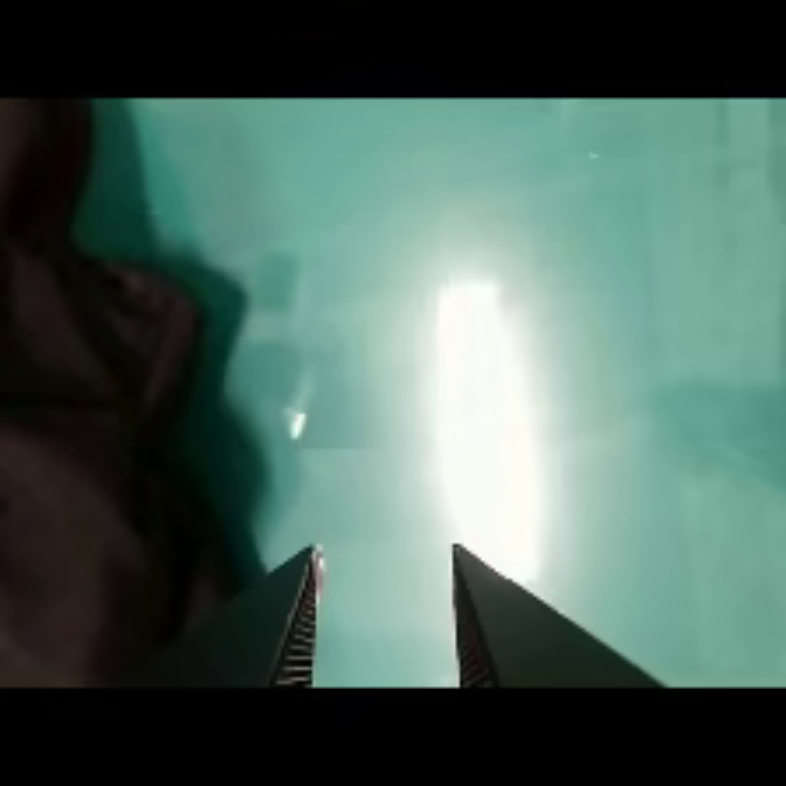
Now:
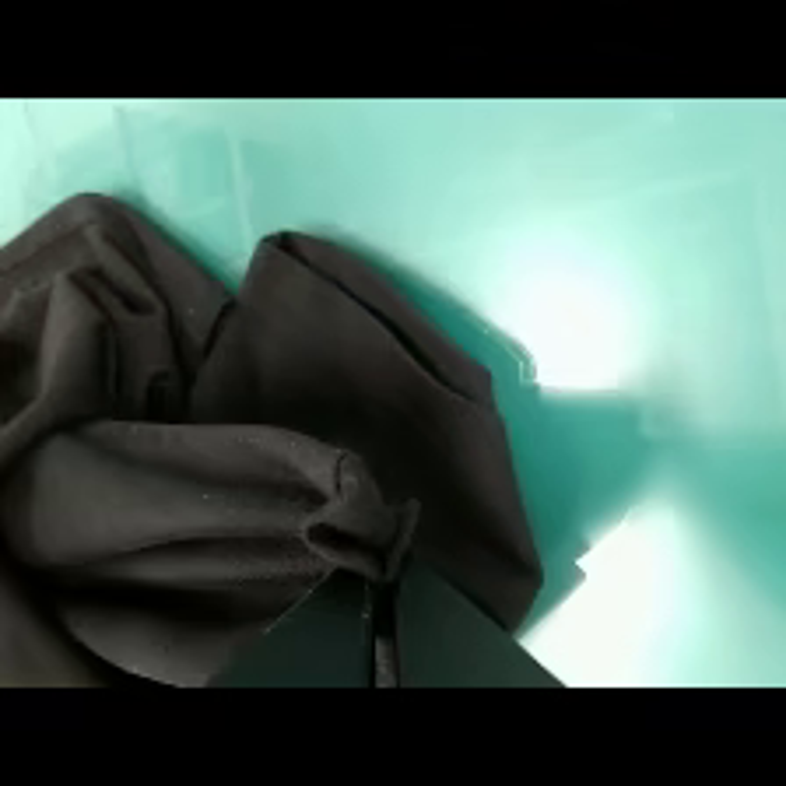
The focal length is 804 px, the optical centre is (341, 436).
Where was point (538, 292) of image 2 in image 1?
[487, 284]
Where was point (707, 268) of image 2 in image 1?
[596, 270]
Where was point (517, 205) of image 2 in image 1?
[472, 224]
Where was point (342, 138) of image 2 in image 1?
[344, 170]
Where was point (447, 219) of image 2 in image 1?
[422, 231]
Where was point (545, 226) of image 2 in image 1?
[492, 239]
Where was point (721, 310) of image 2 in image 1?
[605, 297]
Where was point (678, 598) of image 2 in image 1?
[579, 487]
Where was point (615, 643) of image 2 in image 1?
[538, 521]
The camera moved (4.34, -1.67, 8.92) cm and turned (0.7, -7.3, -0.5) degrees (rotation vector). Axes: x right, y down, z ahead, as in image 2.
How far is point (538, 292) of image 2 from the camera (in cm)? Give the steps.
In image 1: (487, 284)
Lens distortion: small
With the camera's turn undone = (487, 284) rotated by (-0.7, 7.3, 0.5) degrees = (597, 291)
Disparity in x = 597 − 538 = 59 px
Pixels from centre = 597 − 341 = 256 px
Depth = (focal length × move right − pixels from centre × move ahead) ÷ disparity = (804 × 4.34 − 256 × 8.92) ÷ 59 = (3489.36 − 2283.52) ÷ 59 = 1205.84 ÷ 59 = 20.4 cm
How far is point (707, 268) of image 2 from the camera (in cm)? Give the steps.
In image 1: (596, 270)
Lens distortion: small
With the camera's turn undone = (596, 270) rotated by (-0.7, 7.3, 0.5) degrees = (715, 275)
Disparity in x = 715 − 707 = 8 px, too small to triangulate
Depth by eye ≈ 18.5 cm
